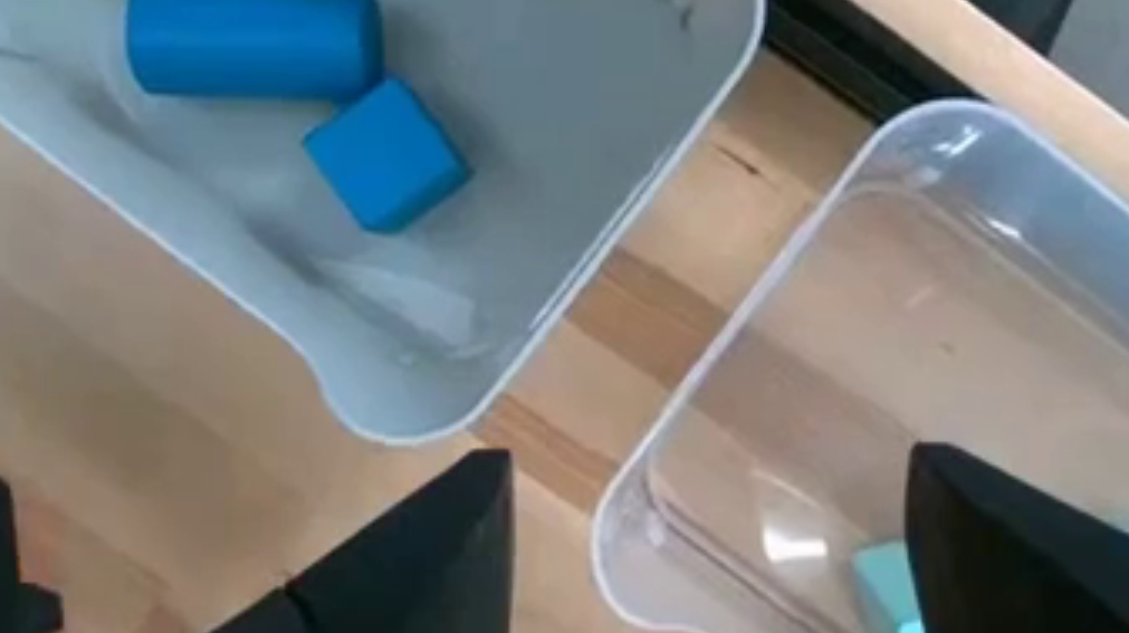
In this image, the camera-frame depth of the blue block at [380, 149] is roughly 11.4 in.
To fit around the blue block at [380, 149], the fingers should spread 1.2 in.
